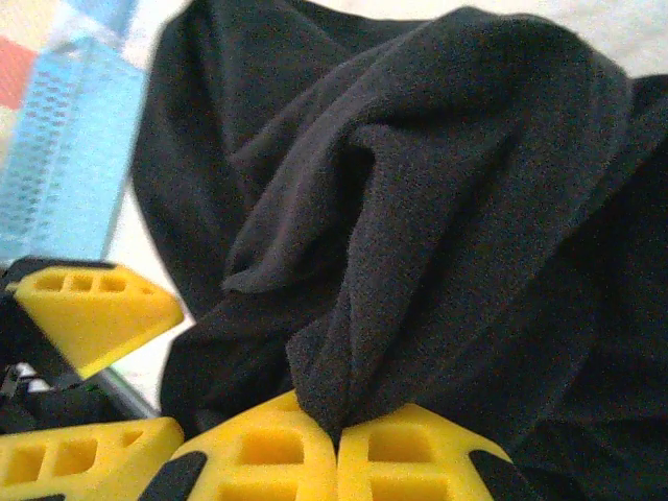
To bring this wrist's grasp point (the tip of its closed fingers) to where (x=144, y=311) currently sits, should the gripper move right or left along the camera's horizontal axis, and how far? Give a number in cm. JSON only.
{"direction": "left", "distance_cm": 8.3}

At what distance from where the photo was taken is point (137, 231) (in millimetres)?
463

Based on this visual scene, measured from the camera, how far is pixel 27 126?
1.868 feet

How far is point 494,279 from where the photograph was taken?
6.7 centimetres

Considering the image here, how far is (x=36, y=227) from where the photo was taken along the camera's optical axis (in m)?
0.437

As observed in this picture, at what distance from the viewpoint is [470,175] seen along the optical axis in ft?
0.223

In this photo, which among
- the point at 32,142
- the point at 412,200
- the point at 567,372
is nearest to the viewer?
the point at 412,200

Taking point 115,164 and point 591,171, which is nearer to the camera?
point 591,171

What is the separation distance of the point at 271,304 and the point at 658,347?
0.419 feet

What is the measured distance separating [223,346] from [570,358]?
0.117 meters

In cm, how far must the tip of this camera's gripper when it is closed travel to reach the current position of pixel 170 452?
7.0

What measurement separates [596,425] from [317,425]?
5.24 inches

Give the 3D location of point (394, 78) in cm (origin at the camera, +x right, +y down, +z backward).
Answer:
(1.2, -3.1, -7.4)

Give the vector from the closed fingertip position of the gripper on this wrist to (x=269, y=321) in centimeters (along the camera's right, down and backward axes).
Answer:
(-2.2, -1.1, -5.0)

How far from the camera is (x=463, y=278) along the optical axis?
0.069 metres

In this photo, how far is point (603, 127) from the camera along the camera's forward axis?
6.9cm

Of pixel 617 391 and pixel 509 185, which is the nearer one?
pixel 509 185

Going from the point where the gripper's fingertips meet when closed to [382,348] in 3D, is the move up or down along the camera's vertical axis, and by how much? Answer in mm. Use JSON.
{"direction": "up", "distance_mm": 19}

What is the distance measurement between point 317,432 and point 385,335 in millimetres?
20

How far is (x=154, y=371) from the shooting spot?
0.387m

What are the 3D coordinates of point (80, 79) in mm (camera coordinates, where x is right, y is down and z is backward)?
(-269, -187, -440)

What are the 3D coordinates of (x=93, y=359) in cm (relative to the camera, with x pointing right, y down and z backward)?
(-10.9, 5.0, -18.8)

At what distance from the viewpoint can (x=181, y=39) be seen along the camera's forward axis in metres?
0.253

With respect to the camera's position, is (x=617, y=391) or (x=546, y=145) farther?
(x=617, y=391)

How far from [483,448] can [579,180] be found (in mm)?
46

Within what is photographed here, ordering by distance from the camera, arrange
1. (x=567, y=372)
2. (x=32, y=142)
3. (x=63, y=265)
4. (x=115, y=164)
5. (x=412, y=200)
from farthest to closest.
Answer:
(x=32, y=142) → (x=115, y=164) → (x=63, y=265) → (x=567, y=372) → (x=412, y=200)

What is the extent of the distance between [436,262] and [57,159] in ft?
1.617
